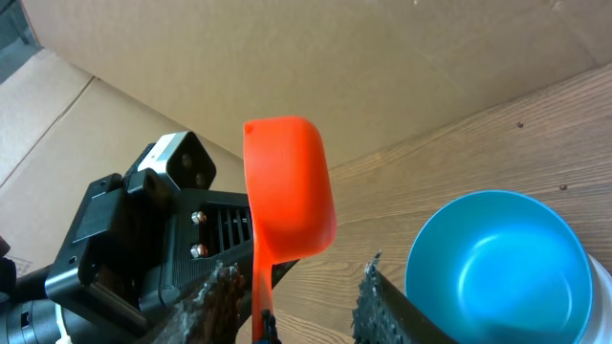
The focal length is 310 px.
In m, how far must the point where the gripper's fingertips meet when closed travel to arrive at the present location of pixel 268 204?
0.027

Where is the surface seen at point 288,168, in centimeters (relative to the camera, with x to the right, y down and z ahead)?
(-0.5, -0.1, 10.3)

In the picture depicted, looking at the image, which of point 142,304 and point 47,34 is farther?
point 47,34

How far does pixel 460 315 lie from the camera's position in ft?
1.084

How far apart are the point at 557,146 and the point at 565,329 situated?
0.700 ft

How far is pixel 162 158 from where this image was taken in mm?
175

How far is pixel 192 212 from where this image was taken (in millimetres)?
146

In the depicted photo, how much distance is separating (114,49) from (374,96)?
0.502m

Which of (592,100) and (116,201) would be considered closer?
(116,201)

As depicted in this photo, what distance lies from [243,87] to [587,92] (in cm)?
51.6

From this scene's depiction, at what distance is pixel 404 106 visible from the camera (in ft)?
1.733

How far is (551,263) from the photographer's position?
0.943 ft

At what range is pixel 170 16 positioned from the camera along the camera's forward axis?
48.6 cm

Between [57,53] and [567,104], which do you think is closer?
[567,104]

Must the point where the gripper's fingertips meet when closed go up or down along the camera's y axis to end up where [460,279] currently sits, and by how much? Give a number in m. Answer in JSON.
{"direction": "down", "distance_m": 0.089}

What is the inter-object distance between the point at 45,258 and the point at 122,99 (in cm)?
40.0

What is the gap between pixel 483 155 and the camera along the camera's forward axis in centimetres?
45.3

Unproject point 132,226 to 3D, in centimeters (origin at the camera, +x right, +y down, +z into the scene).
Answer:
(-7.0, 2.3, 12.6)

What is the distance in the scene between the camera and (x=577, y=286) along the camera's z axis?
26.3 cm

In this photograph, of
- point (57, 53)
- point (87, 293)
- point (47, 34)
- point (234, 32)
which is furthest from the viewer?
point (57, 53)

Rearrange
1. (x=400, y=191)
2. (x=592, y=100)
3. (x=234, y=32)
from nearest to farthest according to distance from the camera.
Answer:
(x=592, y=100), (x=234, y=32), (x=400, y=191)

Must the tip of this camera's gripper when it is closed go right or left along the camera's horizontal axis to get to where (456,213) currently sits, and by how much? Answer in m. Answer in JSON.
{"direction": "right", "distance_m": 0.168}

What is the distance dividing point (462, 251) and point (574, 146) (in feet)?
0.583

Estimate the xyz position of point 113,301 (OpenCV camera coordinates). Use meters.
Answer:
(-0.068, 0.047, 0.110)

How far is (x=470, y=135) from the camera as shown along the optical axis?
0.488 metres

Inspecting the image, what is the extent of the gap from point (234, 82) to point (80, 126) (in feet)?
1.339

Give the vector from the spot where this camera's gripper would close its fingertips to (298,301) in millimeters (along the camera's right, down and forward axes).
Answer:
(-10, 254, 586)
